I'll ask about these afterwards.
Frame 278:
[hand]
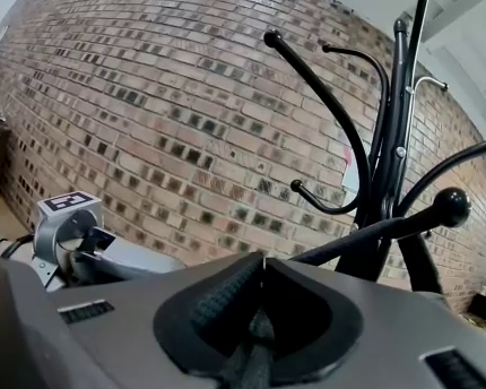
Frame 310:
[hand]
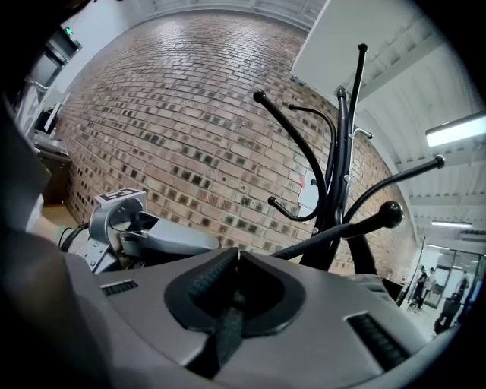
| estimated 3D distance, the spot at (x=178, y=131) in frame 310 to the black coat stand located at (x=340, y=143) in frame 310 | 74 centimetres. |
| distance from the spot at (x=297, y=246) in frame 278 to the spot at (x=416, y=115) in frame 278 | 93 centimetres. |
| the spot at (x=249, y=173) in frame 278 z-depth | 60 centimetres. |
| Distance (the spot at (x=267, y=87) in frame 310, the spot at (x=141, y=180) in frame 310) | 105 centimetres. |
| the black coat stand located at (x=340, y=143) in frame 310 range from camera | 18 centimetres. |
